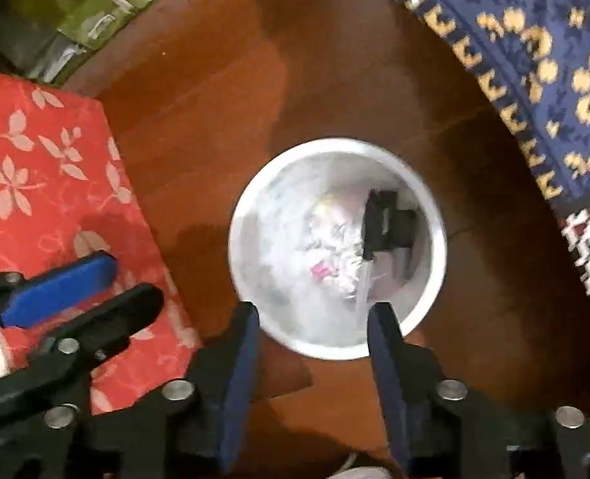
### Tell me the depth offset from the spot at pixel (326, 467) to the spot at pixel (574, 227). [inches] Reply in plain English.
Something like -15.2 in.

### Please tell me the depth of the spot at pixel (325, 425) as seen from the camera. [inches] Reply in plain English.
The spot at pixel (325, 425) sits about 21.1 in away.

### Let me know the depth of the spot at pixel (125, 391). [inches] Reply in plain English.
15.8 in or so.

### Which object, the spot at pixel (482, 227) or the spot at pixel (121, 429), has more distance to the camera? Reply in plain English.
The more distant is the spot at pixel (482, 227).

